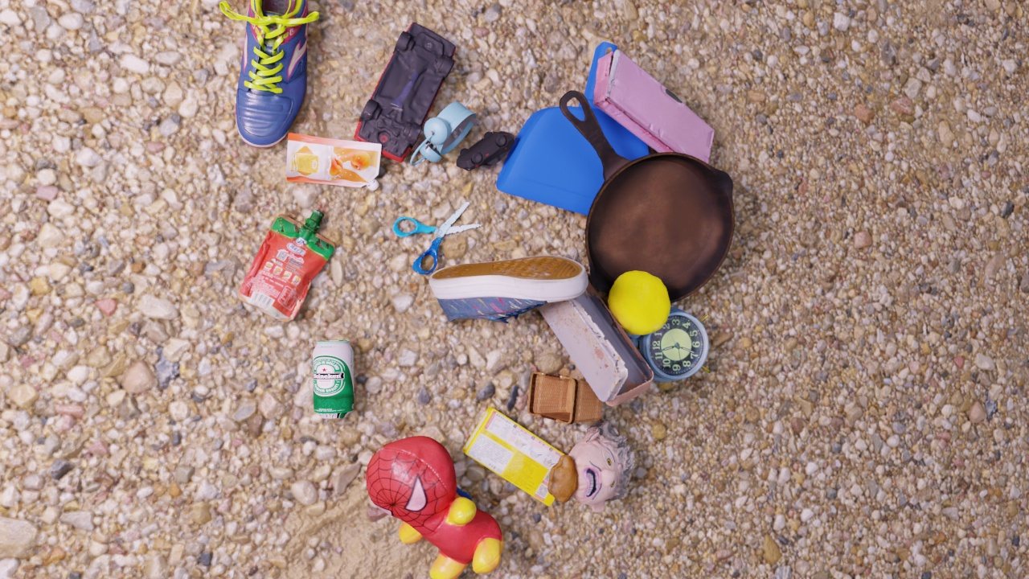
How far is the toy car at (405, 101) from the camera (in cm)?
101.7
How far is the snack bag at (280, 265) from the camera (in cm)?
97.7
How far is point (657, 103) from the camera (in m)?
1.060
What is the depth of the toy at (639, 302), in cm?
105.6
